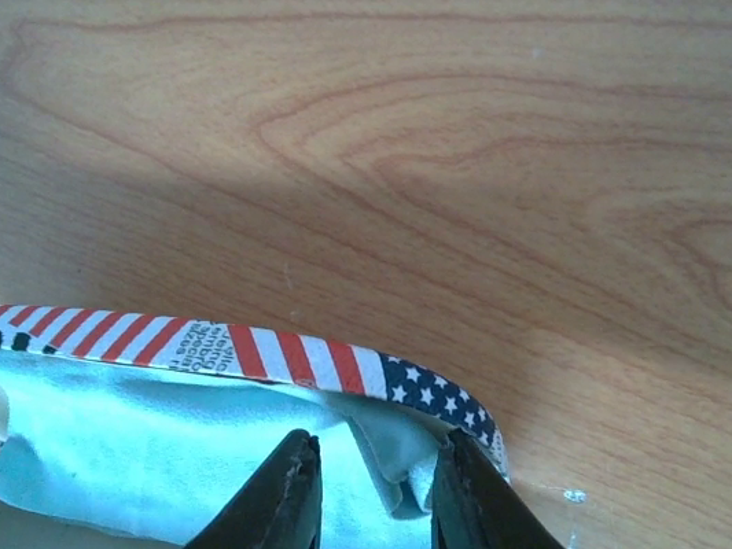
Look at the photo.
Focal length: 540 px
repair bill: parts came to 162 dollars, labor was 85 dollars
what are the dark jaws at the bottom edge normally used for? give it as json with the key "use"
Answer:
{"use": "grasping and holding objects"}
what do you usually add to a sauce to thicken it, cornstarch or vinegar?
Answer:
cornstarch
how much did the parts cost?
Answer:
162 dollars
How long would a straight line from pixel column 624, row 540 to the cloth seen at column 397, row 468 be?
Answer:
Approx. 0.057 m.
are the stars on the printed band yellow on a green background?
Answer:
no, the stars are white on a dark blue background.
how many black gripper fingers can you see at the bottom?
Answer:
there are two black gripper fingers.
How much distance lies between pixel column 672, row 225 and pixel column 289, row 158, point to point?
Answer:
Approx. 0.089 m.
Estimate the camera's range to pixel column 672, row 225.
Answer:
Approx. 0.110 m.
Which lies at a shorter distance from the camera: pixel column 124, row 283 or the cloth seen at column 397, row 468?
Answer:
The cloth seen at column 397, row 468.
